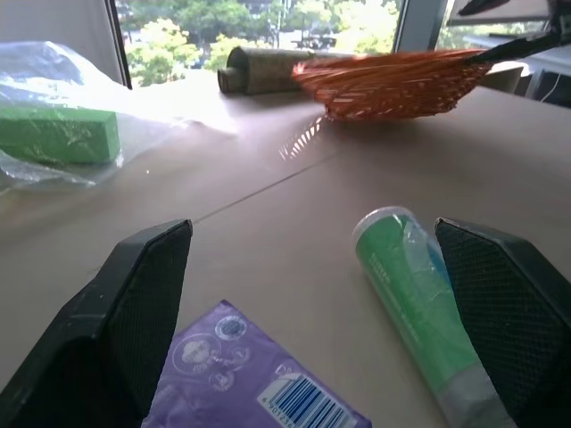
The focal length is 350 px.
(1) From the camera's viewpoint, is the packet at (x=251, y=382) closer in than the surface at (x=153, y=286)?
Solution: No
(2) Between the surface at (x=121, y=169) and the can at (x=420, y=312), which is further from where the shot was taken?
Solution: the surface at (x=121, y=169)
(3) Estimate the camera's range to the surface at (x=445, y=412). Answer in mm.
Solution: I'd say 165 mm.
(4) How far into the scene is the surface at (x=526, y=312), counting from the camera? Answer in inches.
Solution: Maybe 2.6 in.
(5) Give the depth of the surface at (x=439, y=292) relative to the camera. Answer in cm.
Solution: The camera is 19.1 cm from the surface at (x=439, y=292).
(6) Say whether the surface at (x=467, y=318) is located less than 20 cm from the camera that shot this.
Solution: Yes
